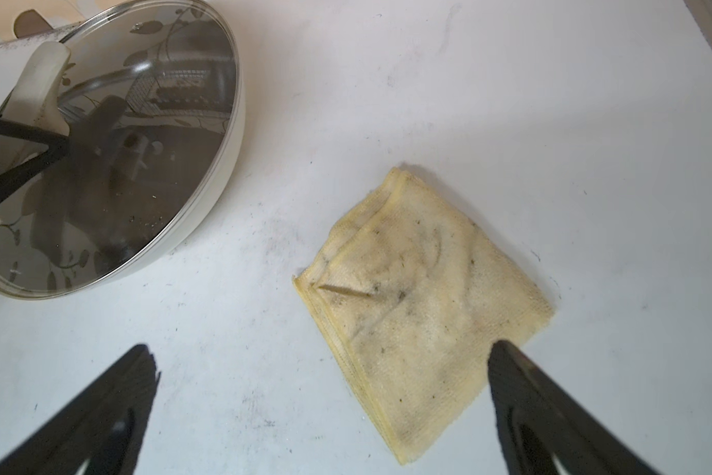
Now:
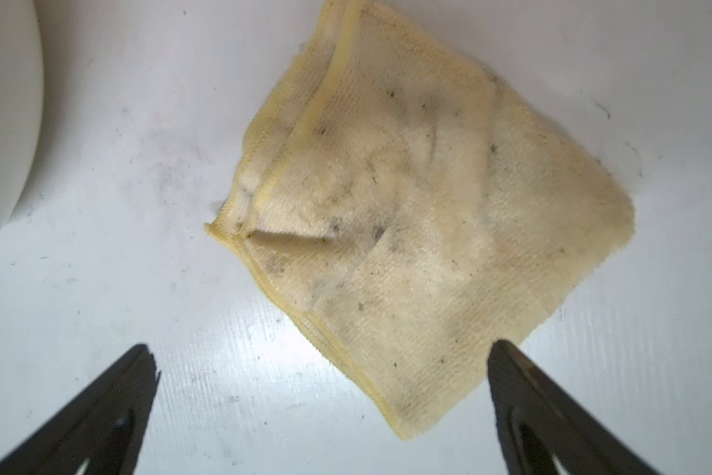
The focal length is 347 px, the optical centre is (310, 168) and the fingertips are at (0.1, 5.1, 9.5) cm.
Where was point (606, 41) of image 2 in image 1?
[535, 220]
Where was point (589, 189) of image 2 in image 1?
[523, 289]
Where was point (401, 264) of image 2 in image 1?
[412, 323]
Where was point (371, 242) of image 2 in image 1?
[396, 300]
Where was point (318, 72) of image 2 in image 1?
[379, 203]
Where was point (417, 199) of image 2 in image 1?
[426, 284]
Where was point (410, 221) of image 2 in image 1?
[421, 297]
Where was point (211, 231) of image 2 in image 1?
[294, 282]
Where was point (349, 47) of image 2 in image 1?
[398, 194]
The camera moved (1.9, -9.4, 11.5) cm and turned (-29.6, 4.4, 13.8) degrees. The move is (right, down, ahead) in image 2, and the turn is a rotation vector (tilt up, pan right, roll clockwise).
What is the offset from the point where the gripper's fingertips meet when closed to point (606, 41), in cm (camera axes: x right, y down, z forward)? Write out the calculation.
Same point in image 1: (535, 220)
Lens distortion: small
Corrected for the turn = (535, 220) rotated by (29.6, -4.4, -13.8) degrees = (502, -20)
Shift in x = 502 - 606 = -104 px
Pixels from centre = 502 - 310 = 192 px
Depth = (focal length × move right - pixels from centre × move ahead) / shift = (347 × 1.9 - 192 × 11.5) / (-104) = (659.3 - 2208) / (-104) = -1548.7 / (-104) = 14.9 cm
Right of the camera ≈ 12.7 cm
Down from the camera ≈ -5.1 cm
From the fingertips = (right, down, depth) - fingertips = (12.7, -5.1, 14.9) - (0.1, 5.1, 9.5) = (12.6, -10.2, 5.4) cm
Would closing now pinch that exact spot? no
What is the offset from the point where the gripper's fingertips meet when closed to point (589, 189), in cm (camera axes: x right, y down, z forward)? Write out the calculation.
Same point in image 1: (523, 289)
Lens distortion: small, but non-square pixels can throw off triangulation
Estimated depth ≈ 14.0 cm
Right of the camera = (x - centre x) × depth / focal length = (589 - 310) × 14.0 / 347 = 11.3 cm
Down from the camera = (y - centre y) × depth / focal length = (189 - 168) × 14.0 / 347 = 0.8 cm
From the fingertips = (right, down, depth) - fingertips = (11.3, 0.8, 14.0) - (0.1, 5.1, 9.5) = (11.2, -4.3, 4.5) cm
Would closing now pinch that exact spot? no
